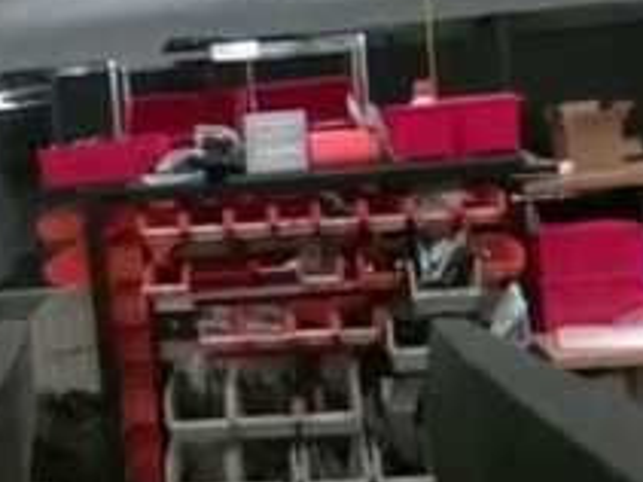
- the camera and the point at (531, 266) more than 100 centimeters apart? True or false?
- True.
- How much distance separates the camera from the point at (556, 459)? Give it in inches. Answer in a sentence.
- The point at (556, 459) is at a depth of 3.3 inches.
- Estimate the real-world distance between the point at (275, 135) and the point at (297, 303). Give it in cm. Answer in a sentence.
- The point at (275, 135) and the point at (297, 303) are 40.7 centimeters apart.
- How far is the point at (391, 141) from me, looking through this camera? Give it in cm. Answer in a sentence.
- Seen from the camera, the point at (391, 141) lies at a depth of 228.1 centimeters.
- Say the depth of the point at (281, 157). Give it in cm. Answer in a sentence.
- Measured from the camera, the point at (281, 157) is 228.8 centimeters away.
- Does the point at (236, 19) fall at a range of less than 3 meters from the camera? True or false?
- False.
